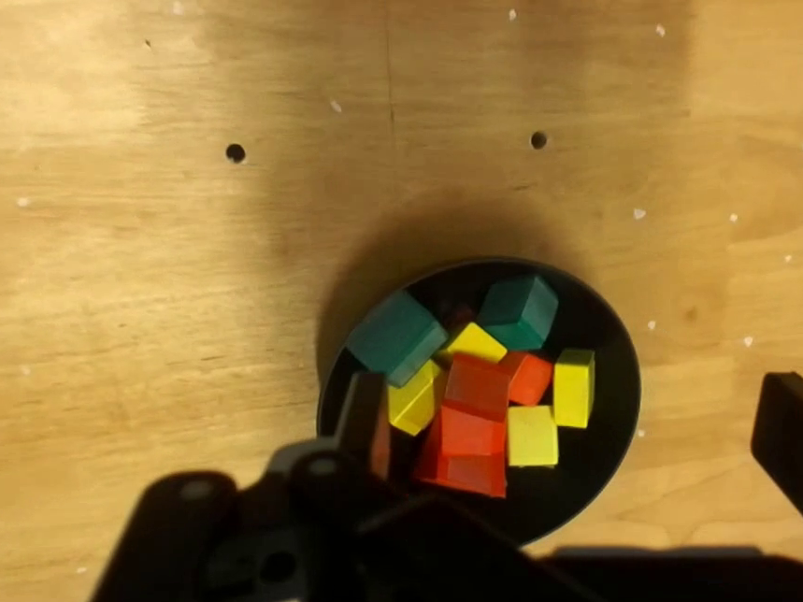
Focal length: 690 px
Query: To place the yellow-green block at (413, 400) at the bright yellow block at (576, 363), which direction across the image would it travel, left or right?
Result: right
Query: in the picture, is the bowl at (551, 492) down or up relative to the yellow-green block at (413, 400)?
Result: down
Query: Is the width of the green block at (517, 311) smaller than 20 mm? Return a boolean.
Result: false
